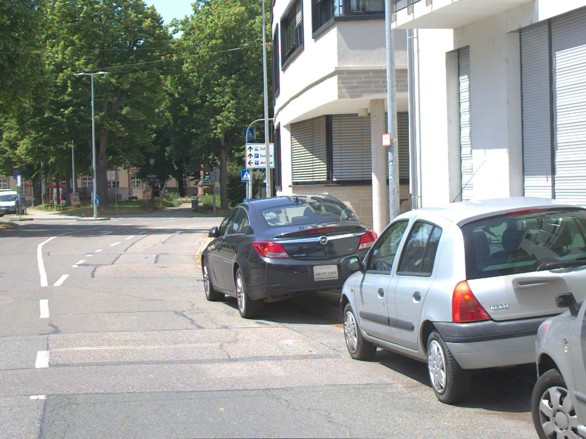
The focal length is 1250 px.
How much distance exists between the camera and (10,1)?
50.8 m

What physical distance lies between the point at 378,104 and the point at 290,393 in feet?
58.1

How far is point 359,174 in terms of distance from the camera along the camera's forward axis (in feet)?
105

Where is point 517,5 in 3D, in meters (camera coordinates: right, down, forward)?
(2.72, -2.58, 15.25)

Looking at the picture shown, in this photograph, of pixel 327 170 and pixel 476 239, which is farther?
pixel 327 170

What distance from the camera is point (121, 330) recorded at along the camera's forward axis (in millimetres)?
14751

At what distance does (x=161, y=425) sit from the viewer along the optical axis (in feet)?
28.6

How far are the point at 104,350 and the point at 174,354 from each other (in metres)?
0.82

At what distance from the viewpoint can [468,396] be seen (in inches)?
356

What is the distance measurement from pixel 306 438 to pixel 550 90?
29.0ft

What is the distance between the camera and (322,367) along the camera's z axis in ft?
37.7

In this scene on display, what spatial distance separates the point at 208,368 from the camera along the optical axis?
11.6 m

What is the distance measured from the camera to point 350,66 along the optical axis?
25.8 metres

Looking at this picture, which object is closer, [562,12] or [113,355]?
[113,355]

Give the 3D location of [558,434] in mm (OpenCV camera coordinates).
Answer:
(1521, 1225, 7231)

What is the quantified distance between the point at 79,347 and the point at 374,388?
4018 millimetres

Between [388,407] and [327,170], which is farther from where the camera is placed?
[327,170]

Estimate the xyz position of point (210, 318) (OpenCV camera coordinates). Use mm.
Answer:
(-1070, 1268, 16194)

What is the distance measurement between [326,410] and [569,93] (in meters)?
7.28

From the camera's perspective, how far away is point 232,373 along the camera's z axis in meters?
11.1

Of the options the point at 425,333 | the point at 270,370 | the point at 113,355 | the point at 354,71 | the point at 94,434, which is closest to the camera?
the point at 94,434

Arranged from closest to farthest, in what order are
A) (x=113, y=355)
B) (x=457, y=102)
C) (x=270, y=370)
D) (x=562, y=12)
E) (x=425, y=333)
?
(x=425, y=333) < (x=270, y=370) < (x=113, y=355) < (x=562, y=12) < (x=457, y=102)

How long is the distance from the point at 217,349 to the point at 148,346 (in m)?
0.81
